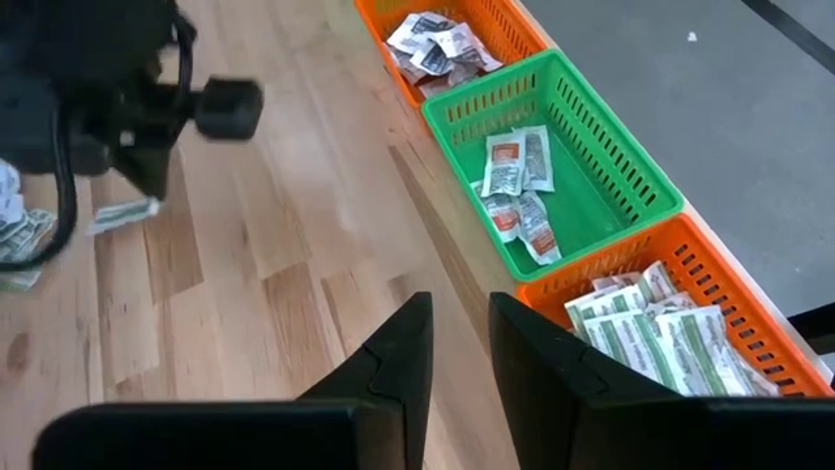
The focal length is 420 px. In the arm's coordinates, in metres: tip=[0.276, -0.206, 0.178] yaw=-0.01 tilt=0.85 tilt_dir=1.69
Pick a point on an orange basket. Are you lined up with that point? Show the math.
Orange basket: pixel (671, 242)
Going straight down, the gripper lands at: (481, 398)
Error right in the picture ≈ 0.120 m
Error up in the picture ≈ 0.082 m
Picture right, in the arm's axes = (cos(yaw), sin(yaw)) = (cos(-0.01), sin(-0.01)) = (1.000, -0.010)
Picture up, in the arm's axes = (-sin(yaw), cos(yaw)) = (0.010, 1.000)
Move = error right * picture right + error up * picture up = 0.120 * (1.000, -0.010) + 0.082 * (0.010, 1.000) = (0.121, 0.081) m
New position = tip + move = (0.276, -0.206) + (0.121, 0.081) = (0.397, -0.125) m
Length of the move = sqrt(0.121^2 + 0.081^2) = 0.146 m
Lined up (within 0.02 m)? 0.146 >= 0.02, so no
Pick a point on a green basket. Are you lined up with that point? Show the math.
Green basket: pixel (616, 196)
Going straight down, the gripper lands at: (481, 398)
Error right in the picture ≈ 0.103 m
Error up in the picture ≈ 0.131 m
Picture right, in the arm's axes = (cos(yaw), sin(yaw)) = (cos(-0.01), sin(-0.01)) = (1.000, -0.010)
Picture up, in the arm's axes = (-sin(yaw), cos(yaw)) = (0.010, 1.000)
Move = error right * picture right + error up * picture up = 0.103 * (1.000, -0.010) + 0.131 * (0.010, 1.000) = (0.104, 0.130) m
New position = tip + move = (0.276, -0.206) + (0.104, 0.130) = (0.380, -0.076) m
Length of the move = sqrt(0.104^2 + 0.130^2) = 0.166 m
Lined up (within 0.02 m)? 0.166 >= 0.02, so no
